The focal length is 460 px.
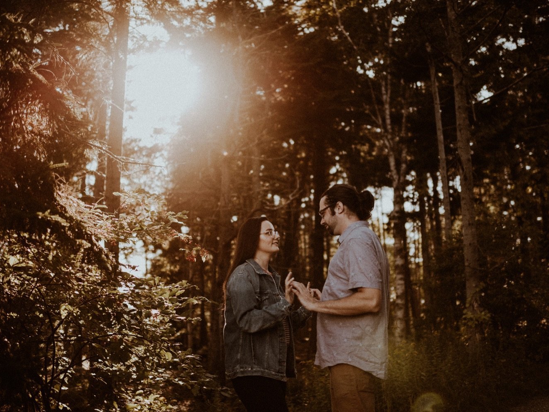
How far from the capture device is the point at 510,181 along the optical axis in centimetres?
2337

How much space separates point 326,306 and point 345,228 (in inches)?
23.3

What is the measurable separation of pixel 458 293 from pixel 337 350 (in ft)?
43.7

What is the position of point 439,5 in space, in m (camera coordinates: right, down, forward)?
(3.76, -4.58, 10.62)

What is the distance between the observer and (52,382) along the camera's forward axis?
4613 millimetres

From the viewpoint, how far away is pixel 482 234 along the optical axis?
14.5 metres

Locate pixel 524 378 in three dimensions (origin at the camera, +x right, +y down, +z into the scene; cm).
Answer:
(545, 375, 1015)

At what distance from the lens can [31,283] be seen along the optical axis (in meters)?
4.85

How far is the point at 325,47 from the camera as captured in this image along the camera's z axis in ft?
60.2

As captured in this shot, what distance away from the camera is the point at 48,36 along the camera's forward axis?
5.56m

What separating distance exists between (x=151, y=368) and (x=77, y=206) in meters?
1.93

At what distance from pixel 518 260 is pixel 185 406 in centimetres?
1021

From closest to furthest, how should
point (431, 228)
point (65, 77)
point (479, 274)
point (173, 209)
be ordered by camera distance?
point (65, 77), point (479, 274), point (173, 209), point (431, 228)

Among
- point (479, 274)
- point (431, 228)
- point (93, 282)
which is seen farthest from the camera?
point (431, 228)

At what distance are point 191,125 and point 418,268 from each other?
3276 centimetres

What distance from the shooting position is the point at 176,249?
56.6 feet

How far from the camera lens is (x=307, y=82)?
747 inches

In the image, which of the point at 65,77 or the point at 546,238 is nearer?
the point at 65,77

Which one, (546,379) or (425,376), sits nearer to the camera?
(425,376)

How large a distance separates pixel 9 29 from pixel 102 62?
222 inches

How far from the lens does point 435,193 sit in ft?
78.4

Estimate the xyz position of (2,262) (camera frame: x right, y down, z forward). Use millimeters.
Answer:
(-2776, 577, 4719)

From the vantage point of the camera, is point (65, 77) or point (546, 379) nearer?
point (65, 77)
